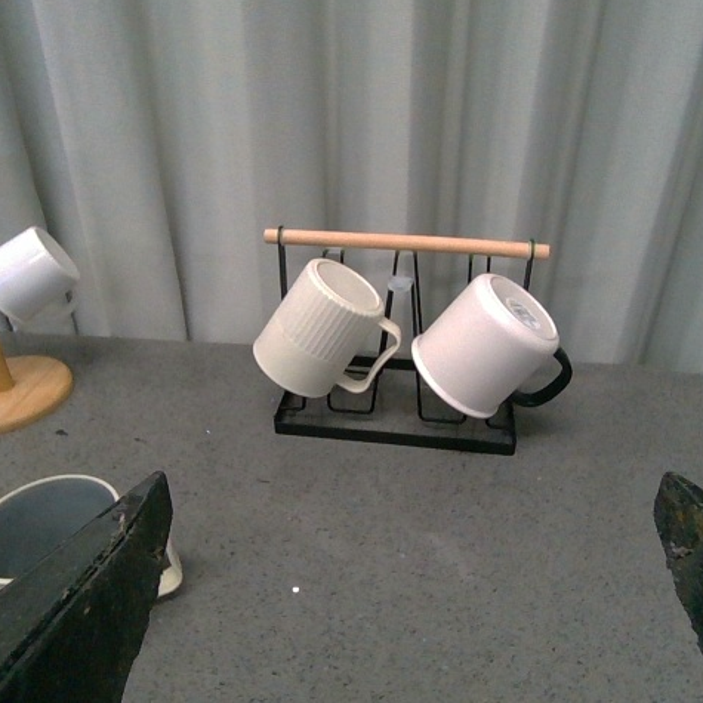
How far does the cup seen at [327, 314] sit from the gripper fingertips? Answer in millimeters. No need to be exact. -> 376 millimetres
